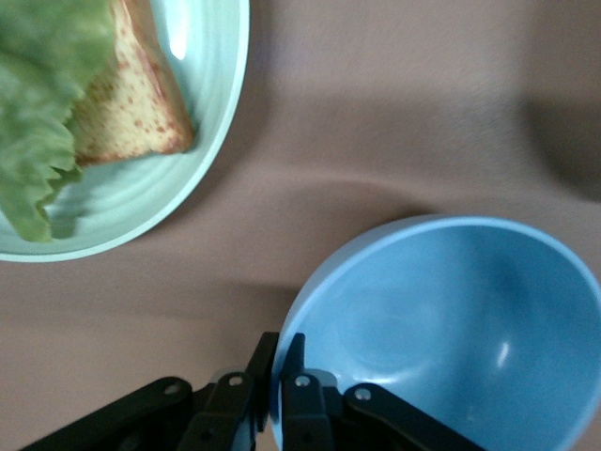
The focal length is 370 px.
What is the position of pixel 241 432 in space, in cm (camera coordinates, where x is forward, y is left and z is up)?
(9.4, 1.6, -5.3)

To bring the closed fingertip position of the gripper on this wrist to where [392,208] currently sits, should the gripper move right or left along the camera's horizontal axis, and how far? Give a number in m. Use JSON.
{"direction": "right", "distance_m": 0.053}

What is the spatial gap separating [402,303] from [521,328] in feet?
0.18

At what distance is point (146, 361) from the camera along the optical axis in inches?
8.22

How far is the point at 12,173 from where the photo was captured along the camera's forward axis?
0.13 meters

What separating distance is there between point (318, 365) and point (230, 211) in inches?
3.54

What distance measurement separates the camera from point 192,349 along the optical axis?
20.5 centimetres

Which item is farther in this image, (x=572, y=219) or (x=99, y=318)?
(x=99, y=318)

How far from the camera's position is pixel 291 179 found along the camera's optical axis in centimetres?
17.1

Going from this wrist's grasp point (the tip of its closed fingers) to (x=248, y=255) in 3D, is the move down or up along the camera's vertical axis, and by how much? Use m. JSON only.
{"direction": "up", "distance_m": 0.049}

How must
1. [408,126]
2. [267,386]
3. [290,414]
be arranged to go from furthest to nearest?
[408,126]
[267,386]
[290,414]

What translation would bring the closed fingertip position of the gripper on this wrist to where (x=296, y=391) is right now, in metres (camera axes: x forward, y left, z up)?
(-0.051, -0.008, 0.012)

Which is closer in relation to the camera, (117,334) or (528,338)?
(528,338)

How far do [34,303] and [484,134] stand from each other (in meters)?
0.24

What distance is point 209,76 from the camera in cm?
14.6

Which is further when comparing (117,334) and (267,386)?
(117,334)

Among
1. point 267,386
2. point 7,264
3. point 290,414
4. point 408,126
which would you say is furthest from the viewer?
point 7,264

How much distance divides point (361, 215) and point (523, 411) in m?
0.12

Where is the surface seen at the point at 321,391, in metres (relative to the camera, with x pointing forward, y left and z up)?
(0.114, -0.006, -0.051)

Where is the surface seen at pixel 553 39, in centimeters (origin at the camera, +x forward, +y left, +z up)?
(14.9, -10.3, 7.8)

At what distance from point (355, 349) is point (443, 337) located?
0.05 meters

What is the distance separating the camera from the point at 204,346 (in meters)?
0.20

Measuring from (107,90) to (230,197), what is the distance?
6.6 cm

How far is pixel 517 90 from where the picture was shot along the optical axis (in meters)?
0.16

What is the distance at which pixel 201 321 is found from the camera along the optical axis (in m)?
0.20

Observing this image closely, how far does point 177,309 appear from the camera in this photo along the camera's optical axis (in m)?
0.20

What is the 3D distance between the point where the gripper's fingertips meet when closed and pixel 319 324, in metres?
0.03
